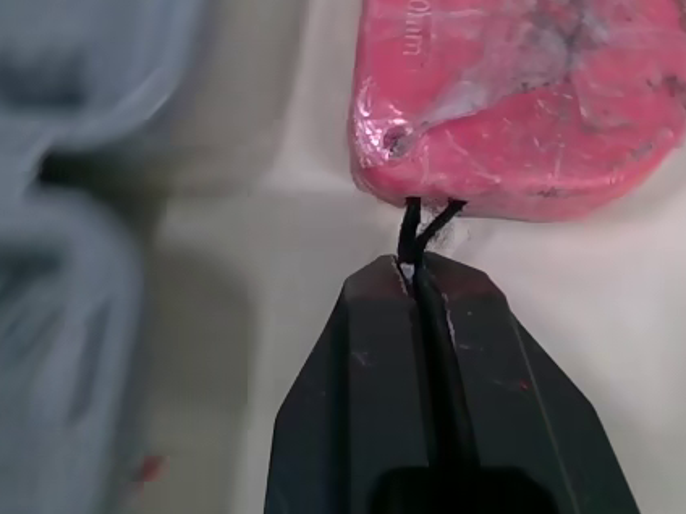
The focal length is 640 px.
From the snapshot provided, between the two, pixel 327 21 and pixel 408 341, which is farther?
pixel 327 21

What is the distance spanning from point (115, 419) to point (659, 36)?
9.9cm

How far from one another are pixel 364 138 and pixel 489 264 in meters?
0.028

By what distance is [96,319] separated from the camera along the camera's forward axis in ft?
0.283

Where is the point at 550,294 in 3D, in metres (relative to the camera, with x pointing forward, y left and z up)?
(0.099, -0.032, -0.006)

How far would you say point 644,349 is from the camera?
0.323ft

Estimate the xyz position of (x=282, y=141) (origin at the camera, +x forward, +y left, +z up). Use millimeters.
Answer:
(105, 10, 19)

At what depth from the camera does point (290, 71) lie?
0.108 m

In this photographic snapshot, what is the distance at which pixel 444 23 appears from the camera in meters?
0.099

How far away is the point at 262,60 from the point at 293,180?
0.023 metres

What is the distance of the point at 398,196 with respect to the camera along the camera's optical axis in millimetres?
98

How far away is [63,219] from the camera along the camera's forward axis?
9.1 centimetres

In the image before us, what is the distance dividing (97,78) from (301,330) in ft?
0.171

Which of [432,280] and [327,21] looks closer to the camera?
[432,280]

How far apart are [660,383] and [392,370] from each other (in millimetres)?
54

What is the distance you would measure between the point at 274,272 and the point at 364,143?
0.025 m

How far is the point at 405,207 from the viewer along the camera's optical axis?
0.328 feet

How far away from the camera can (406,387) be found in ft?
0.213

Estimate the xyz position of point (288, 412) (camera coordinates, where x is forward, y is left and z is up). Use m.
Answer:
(0.065, 0.006, -0.016)

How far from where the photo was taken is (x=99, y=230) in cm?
8.9

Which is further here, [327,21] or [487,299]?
[327,21]
